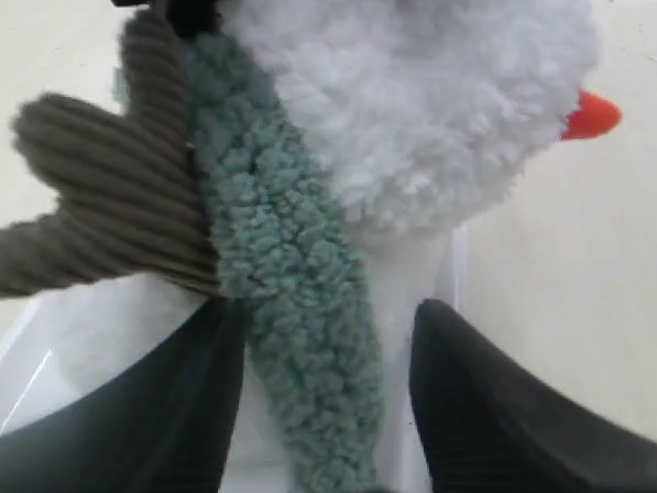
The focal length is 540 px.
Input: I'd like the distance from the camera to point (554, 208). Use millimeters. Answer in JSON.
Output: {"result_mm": 288}
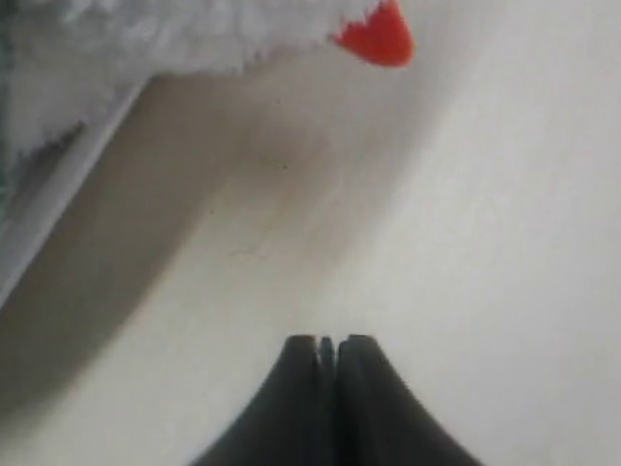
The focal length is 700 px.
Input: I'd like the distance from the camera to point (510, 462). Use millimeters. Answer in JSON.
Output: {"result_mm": 152}
